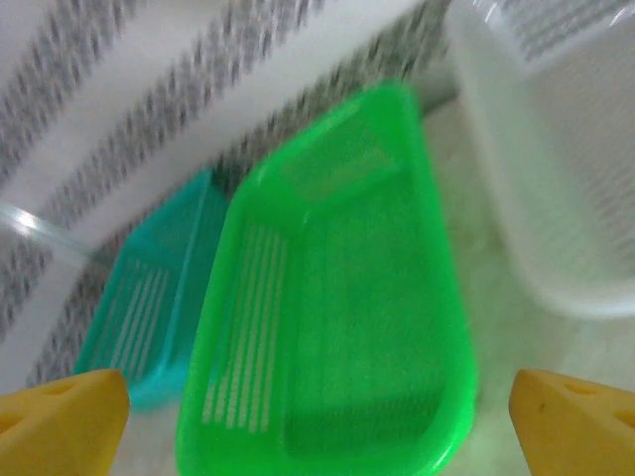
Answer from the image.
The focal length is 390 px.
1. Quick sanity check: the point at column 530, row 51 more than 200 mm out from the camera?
Yes
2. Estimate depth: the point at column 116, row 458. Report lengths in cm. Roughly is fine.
About 57 cm from the camera.
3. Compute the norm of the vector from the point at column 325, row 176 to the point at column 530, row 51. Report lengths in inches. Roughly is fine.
They're about 10 in apart.
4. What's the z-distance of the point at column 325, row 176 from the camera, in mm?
Roughly 515 mm.
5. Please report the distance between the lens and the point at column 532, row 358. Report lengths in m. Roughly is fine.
I'd say 0.27 m.
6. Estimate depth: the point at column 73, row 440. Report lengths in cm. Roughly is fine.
It's roughly 7 cm from the lens.
